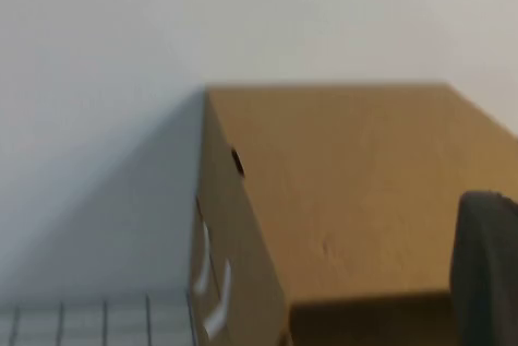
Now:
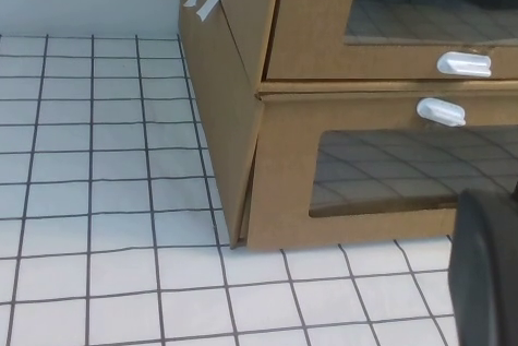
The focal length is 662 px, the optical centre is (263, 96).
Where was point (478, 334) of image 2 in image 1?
on the gripper
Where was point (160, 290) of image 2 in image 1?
out of view
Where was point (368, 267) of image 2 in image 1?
out of view
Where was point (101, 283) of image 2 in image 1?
out of view
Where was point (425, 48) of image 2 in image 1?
out of view
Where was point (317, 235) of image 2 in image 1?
out of view
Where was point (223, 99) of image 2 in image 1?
out of view
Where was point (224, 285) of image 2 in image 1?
out of view
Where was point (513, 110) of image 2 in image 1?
out of view
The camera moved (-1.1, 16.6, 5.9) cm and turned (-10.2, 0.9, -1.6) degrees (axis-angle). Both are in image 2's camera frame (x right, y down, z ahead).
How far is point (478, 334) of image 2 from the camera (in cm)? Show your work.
Same point in image 1: it moves with the camera, so can't triangulate
Depth by eye ≈ 10.2 cm
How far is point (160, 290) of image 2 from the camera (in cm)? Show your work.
Same point in image 1: out of view, so can't triangulate
Depth by eye ≈ 46.8 cm
